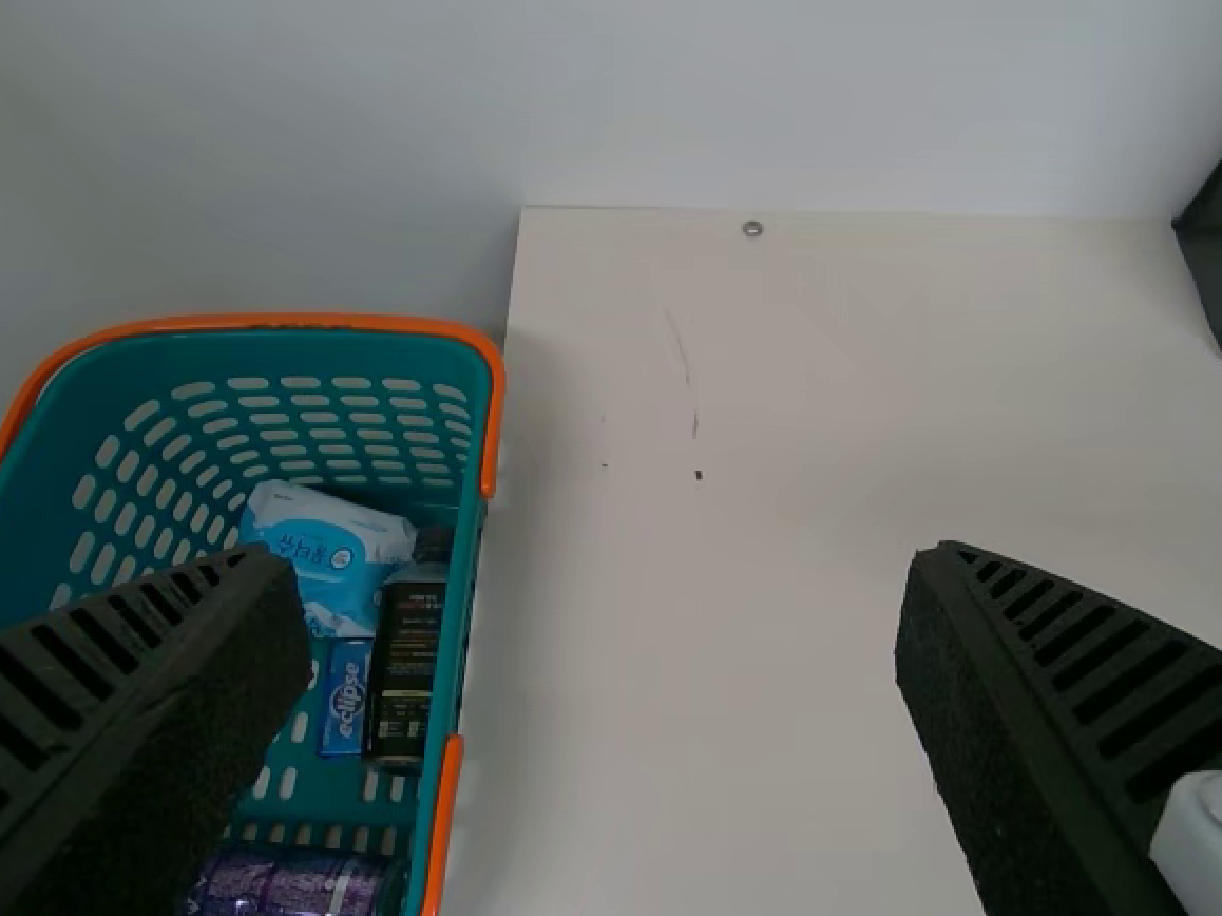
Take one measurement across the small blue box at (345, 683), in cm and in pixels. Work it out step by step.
Real size ≈ 7.6 cm
Opposite edges: (339, 753), (350, 640)
Size in the image = √((350 - 339)² + (753 - 640)²) = 114 px
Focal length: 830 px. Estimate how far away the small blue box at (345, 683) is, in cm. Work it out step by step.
Depth = focal length × real size / size in the image = 830 × 7.6 / 114 = 55.3 cm
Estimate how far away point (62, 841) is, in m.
0.067
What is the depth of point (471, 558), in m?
0.420
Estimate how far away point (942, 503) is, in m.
0.492
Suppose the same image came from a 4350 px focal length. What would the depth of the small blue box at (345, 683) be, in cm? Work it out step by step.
Depth = focal length × real size / size in the image = 4350 × 7.6 / 114 = 290.0 cm
